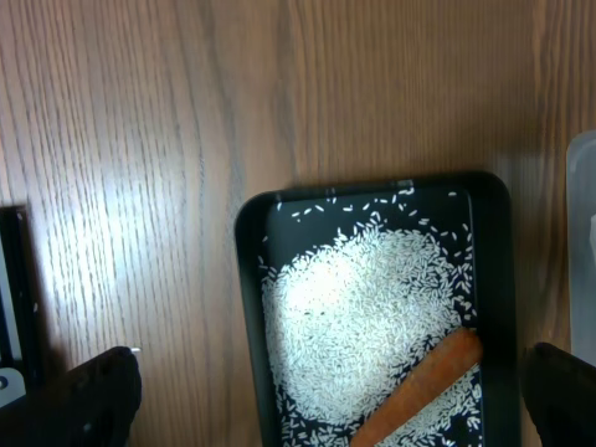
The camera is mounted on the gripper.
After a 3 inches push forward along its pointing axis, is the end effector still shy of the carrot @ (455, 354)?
Yes.

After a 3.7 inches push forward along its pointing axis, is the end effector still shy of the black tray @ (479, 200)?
Yes.

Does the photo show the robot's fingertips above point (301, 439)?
Yes.

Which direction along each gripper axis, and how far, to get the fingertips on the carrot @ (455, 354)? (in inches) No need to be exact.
4 inches right; 6 inches down; 6 inches forward.

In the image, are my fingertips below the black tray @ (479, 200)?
Yes.

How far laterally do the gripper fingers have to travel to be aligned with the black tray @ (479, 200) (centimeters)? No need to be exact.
12 centimeters right.

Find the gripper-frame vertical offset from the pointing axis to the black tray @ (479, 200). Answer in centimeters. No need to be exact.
5 centimeters down.

